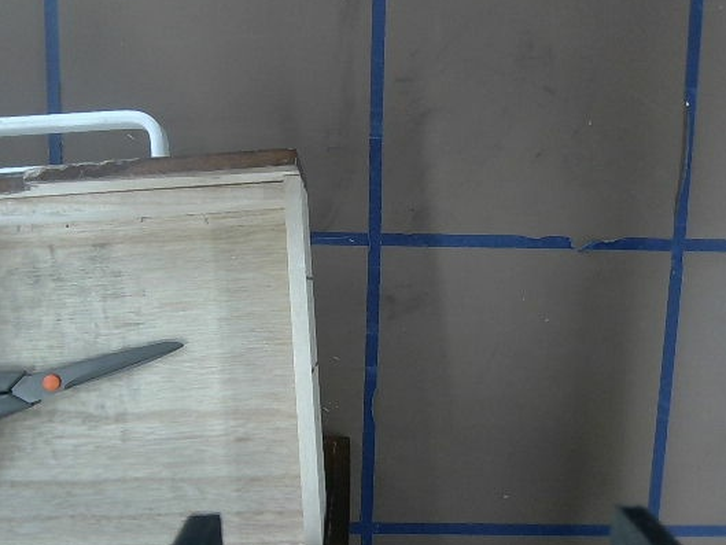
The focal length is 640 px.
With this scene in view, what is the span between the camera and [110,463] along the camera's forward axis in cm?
37.9

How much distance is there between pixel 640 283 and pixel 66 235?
1.350 feet

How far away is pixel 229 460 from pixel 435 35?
0.33 metres

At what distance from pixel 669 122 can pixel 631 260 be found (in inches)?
4.18

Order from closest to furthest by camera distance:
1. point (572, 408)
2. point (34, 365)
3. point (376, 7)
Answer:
point (34, 365)
point (376, 7)
point (572, 408)

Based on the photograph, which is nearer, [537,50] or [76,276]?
[76,276]

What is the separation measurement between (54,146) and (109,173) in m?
0.20

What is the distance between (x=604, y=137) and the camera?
0.48m

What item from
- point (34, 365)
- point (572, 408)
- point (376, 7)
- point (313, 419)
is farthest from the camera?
point (572, 408)

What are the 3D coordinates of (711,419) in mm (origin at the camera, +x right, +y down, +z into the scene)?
(282, 119, 511)

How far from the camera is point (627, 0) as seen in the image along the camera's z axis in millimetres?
471

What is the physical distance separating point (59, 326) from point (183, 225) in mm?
95

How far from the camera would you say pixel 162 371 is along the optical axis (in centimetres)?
38.0

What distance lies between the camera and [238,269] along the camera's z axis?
1.255 feet

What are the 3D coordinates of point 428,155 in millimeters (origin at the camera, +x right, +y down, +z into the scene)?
(50, -88, 483)

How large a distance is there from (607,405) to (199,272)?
0.34 metres

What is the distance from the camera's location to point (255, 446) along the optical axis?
380 millimetres

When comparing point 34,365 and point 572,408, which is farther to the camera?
point 572,408

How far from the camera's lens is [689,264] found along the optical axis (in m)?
0.50

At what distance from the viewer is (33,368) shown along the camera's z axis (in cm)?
37.9

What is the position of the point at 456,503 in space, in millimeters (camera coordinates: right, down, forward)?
(77, 189, 517)

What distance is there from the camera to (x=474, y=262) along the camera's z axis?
0.49 metres

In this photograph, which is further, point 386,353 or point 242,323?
point 386,353
